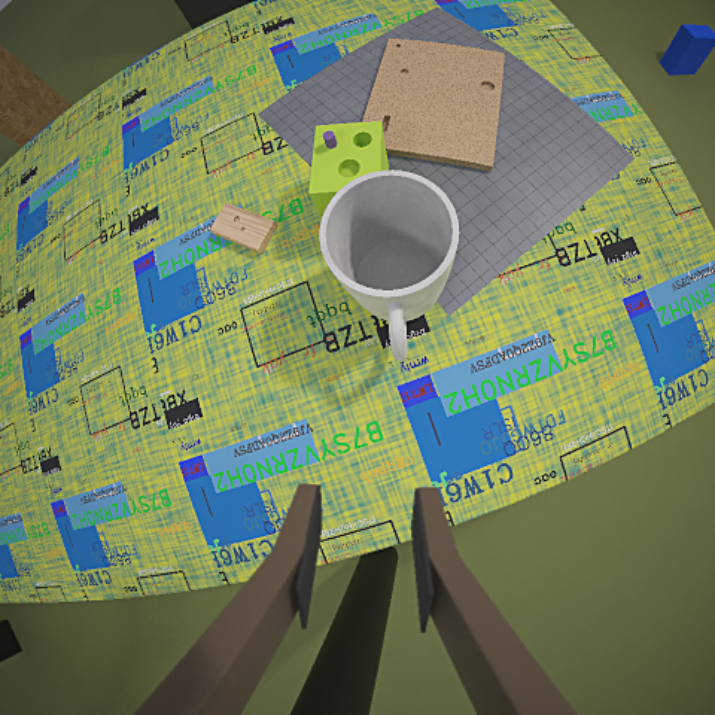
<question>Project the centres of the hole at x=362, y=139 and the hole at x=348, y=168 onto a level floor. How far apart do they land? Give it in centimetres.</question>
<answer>3.0</answer>
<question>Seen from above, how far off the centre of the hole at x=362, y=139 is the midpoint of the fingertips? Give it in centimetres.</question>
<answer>24.5</answer>
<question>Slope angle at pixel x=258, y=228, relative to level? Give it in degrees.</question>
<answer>1</answer>
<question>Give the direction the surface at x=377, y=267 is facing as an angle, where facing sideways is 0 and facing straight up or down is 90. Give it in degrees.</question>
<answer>90</answer>
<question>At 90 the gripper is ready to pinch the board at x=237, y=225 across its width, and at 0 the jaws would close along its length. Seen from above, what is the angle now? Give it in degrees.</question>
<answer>25</answer>
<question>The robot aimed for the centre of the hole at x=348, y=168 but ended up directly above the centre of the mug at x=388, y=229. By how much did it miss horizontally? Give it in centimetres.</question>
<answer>8.1</answer>
